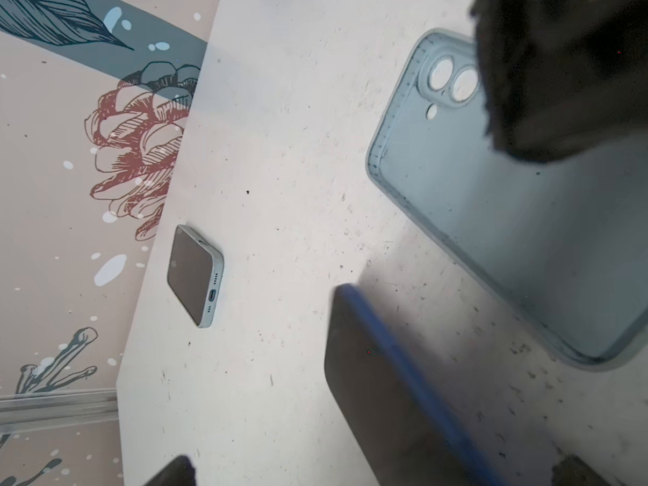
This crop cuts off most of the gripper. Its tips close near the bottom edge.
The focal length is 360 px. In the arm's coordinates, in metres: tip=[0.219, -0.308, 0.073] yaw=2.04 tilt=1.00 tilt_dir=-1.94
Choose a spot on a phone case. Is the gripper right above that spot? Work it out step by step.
Phone case: at (595, 237)
Spot straight below the gripper: (494, 434)
Gap right in the image ≈ 0.042 m
Gap up in the image ≈ 0.064 m
Image right, in the arm's axes = (cos(yaw), sin(yaw)) = (cos(2.04), sin(2.04)) = (-0.452, 0.892)
Image up, in the arm's axes = (-sin(yaw), cos(yaw)) = (-0.892, -0.452)
Move = gap right × image right + gap up × image up = 0.042 × (-0.452, 0.892) + 0.064 × (-0.892, -0.452) = (-0.076, 0.009) m
Goal = tip + move = (0.219, -0.308) + (-0.076, 0.009) = (0.143, -0.299) m
Length of the move = √((-0.076)² + 0.009²) = 0.077 m
Lined up (within 0.02 m)? 0.077 ≥ 0.02, so no
